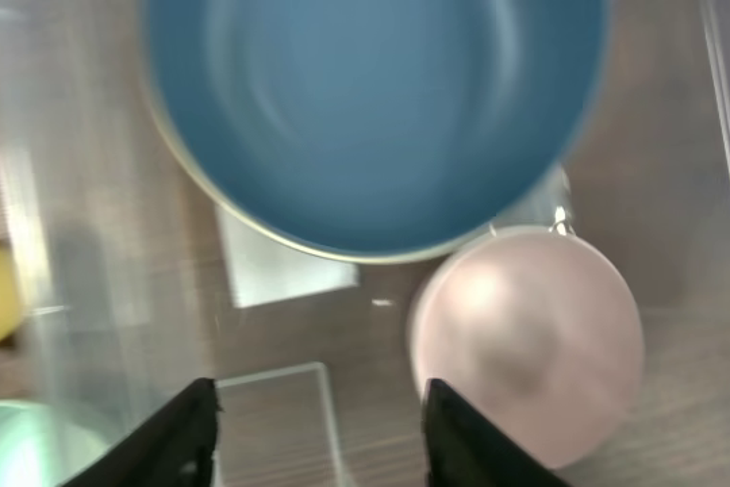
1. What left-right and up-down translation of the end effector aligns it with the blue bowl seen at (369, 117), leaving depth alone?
Right by 2.7 cm, up by 2.7 cm
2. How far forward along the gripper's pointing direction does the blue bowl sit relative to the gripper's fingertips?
Approximately 19.1 cm
